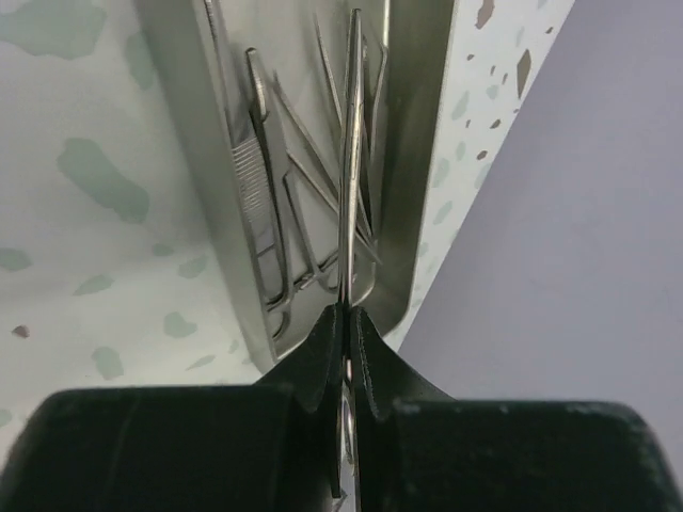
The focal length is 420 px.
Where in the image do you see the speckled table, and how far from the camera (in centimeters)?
(97, 160), 11.2 centimeters

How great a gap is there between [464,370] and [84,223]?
313 mm

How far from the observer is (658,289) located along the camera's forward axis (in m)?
0.260

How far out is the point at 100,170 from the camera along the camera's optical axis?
4.48 inches

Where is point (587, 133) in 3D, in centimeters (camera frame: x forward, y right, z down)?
(27.4, 15.7, -8.5)

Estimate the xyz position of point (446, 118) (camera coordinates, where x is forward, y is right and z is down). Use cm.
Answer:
(21.7, 5.0, -7.4)

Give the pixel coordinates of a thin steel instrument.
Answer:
[351,160]

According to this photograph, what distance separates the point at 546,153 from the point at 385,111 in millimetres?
169

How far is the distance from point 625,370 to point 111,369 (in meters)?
0.302

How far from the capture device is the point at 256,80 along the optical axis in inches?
5.03

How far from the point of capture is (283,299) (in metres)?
0.202

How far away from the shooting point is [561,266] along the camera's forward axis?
297 millimetres

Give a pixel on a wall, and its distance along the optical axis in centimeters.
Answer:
[576,213], 28.6 centimeters

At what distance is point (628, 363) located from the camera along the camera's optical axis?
0.908ft

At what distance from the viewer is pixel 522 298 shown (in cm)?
31.9

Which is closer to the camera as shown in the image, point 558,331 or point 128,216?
point 128,216

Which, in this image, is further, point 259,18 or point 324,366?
point 259,18

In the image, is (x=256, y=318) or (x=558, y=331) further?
(x=558, y=331)

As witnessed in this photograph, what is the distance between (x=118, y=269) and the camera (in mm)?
134

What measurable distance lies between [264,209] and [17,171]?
0.077 m
